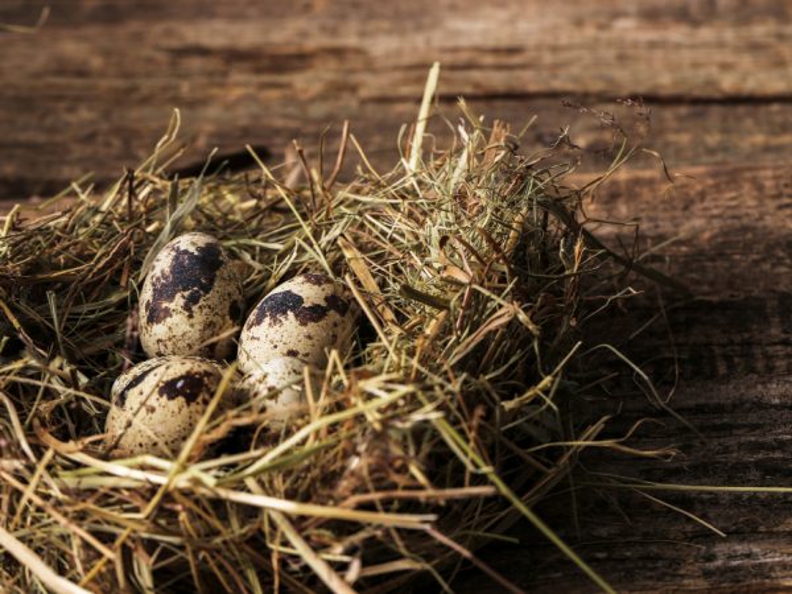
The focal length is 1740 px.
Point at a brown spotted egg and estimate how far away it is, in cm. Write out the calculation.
Location: (190, 300)
Edge pixels: (180, 354), (203, 234)
Apparent size = sqrt((203 - 180)^2 + (354 - 234)^2) = 122 px
Real size: about 3.0 cm
Depth = focal length * real size / apparent size = 1740 * 3.0 / 122 = 42.8 cm
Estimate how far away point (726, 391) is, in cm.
43.8
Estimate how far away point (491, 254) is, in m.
0.41
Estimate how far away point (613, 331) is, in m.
0.46
